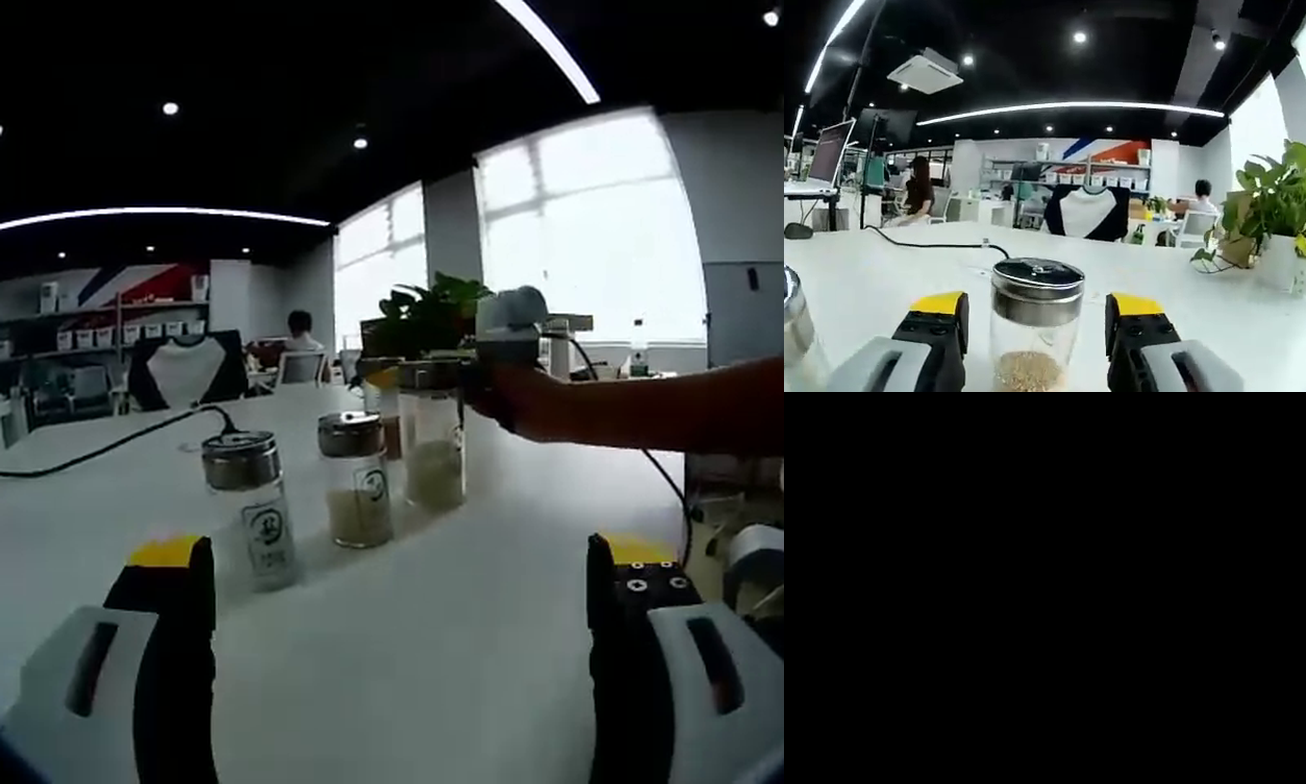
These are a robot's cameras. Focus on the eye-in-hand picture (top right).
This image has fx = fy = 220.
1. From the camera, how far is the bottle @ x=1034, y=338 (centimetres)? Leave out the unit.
9.7
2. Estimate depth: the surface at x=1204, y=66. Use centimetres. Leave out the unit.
192.1
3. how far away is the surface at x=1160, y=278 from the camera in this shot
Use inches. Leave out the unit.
17.2
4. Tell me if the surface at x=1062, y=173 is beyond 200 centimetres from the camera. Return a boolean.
True
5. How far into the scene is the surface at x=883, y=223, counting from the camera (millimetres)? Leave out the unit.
1728
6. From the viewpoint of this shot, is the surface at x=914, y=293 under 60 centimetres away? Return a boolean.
True
